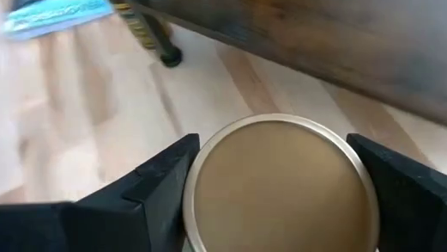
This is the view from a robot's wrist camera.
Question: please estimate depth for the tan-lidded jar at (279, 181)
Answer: about 8.3 cm

